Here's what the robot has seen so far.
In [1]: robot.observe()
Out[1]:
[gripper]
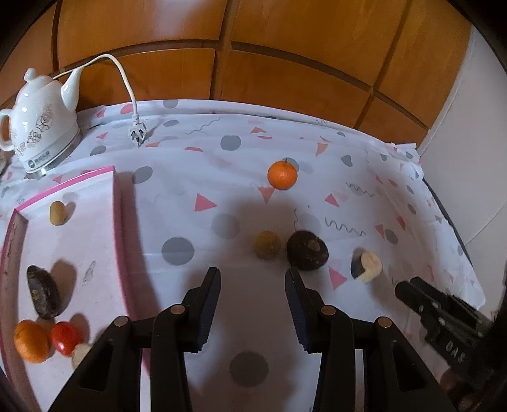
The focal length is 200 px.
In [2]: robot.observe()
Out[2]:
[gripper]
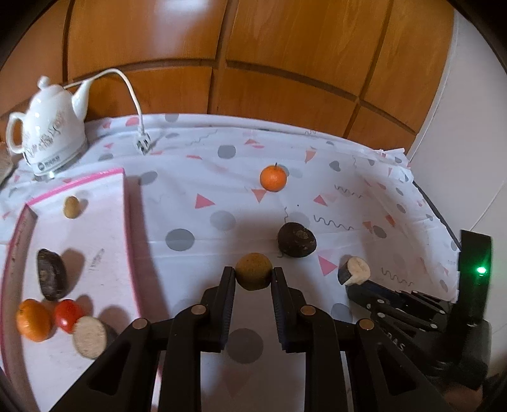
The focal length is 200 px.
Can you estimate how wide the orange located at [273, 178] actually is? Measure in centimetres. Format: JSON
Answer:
{"answer_cm": 4.0}
